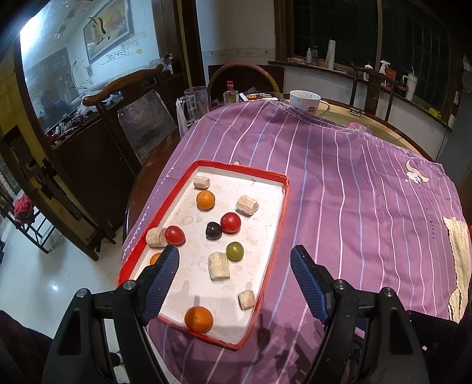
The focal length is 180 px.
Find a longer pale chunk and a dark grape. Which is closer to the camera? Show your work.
Longer pale chunk: at (218, 266), depth ≈ 23.2 cm
Dark grape: at (213, 230), depth ≈ 27.8 cm
Compare the depths: 23.2 < 27.8
Answer: longer pale chunk
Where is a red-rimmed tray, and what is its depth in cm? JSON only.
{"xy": [283, 207], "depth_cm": 29.6}
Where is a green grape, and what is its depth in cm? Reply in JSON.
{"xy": [234, 251], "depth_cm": 25.1}
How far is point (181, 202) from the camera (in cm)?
34.5
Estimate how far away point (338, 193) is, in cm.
32.7
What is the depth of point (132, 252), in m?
0.248
